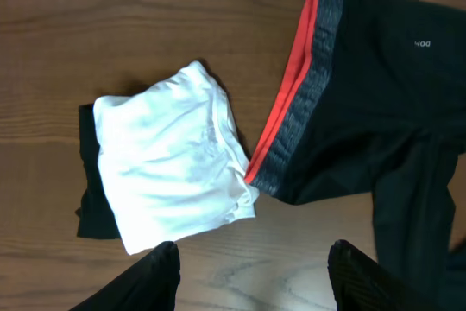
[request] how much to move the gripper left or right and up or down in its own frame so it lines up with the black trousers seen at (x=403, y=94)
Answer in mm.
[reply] 225 millimeters right, then 31 millimeters down.
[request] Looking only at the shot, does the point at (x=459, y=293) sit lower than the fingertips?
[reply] Yes.
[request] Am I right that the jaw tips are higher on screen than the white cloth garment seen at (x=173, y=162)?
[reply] No.
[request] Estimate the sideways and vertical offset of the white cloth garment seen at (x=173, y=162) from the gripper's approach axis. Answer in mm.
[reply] 110 millimeters left, then 102 millimeters down.
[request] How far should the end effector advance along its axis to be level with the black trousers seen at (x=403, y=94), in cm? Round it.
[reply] 35 centimeters.
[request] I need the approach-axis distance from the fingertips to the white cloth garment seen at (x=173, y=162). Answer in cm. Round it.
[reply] 26 centimeters.
